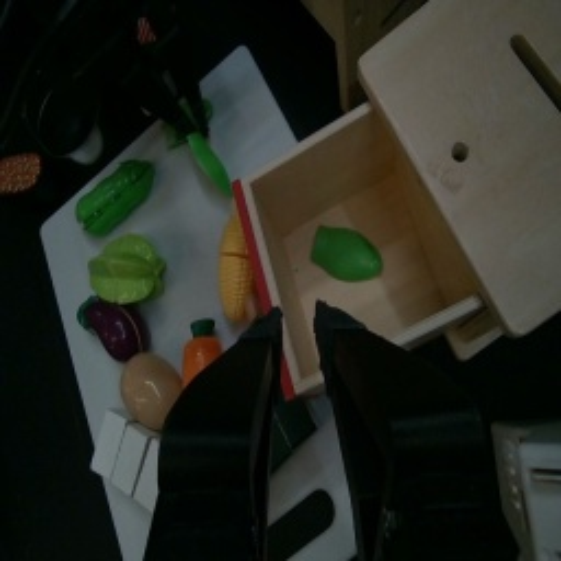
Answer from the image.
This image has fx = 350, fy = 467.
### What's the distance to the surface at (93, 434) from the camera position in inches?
approximately 12.1 inches

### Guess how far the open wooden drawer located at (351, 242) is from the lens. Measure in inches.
approximately 11.0 inches

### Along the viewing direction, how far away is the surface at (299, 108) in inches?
approximately 13.1 inches

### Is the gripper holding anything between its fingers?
No, there is nothing visible between the gripper's black fingers.

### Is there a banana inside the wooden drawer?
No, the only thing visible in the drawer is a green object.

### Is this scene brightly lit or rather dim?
It is rather dim, with dark shadows around the edges.

